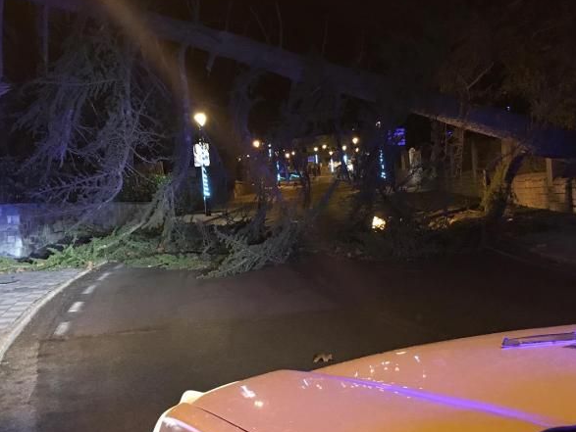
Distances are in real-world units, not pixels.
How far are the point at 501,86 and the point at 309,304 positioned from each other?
464 inches

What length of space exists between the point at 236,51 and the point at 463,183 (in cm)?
1286

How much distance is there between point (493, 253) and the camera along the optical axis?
1569 centimetres

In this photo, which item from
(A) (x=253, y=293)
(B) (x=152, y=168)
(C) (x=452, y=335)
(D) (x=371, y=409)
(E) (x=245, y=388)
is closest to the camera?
(D) (x=371, y=409)

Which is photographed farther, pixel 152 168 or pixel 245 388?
pixel 152 168

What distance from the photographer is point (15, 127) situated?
18777 millimetres

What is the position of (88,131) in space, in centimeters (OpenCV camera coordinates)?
(-474, -201, 1749)

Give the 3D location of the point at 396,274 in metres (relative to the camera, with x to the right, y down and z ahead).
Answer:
(1.99, 1.07, 13.27)

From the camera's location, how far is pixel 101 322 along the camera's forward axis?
10140 millimetres

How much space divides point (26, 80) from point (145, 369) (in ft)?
46.9

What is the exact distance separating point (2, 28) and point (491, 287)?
1435 centimetres

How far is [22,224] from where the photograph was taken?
1830 cm

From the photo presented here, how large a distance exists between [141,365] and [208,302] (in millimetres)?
3746

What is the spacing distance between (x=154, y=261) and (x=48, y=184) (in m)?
3.70

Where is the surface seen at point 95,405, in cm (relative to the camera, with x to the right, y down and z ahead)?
(-168, 165, 638)

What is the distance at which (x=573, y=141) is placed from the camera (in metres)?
19.9

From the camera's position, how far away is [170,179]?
55.1 feet

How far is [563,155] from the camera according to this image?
20.3m

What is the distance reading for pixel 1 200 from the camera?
63.3 feet

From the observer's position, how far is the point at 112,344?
876cm

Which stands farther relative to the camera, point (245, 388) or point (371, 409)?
point (245, 388)

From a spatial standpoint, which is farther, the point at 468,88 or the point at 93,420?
the point at 468,88

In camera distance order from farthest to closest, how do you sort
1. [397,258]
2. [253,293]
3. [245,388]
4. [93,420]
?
[397,258], [253,293], [93,420], [245,388]
